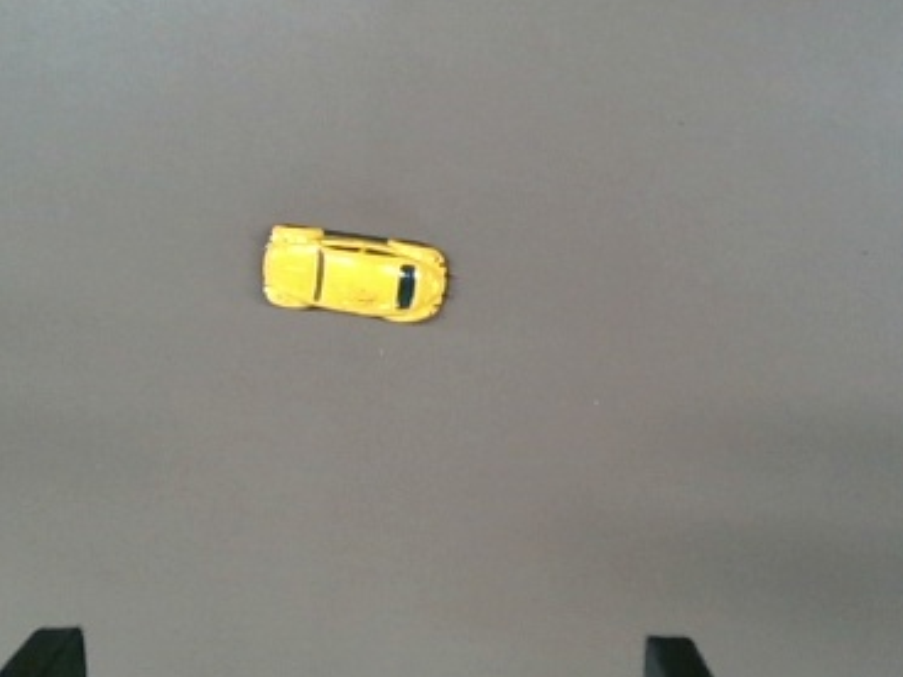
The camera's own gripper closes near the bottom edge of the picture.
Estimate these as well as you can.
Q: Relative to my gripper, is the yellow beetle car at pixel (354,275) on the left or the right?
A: left
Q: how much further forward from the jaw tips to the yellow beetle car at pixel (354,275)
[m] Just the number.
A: 0.381
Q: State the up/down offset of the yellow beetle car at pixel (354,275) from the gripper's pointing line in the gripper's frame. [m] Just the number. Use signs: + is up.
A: 0.035
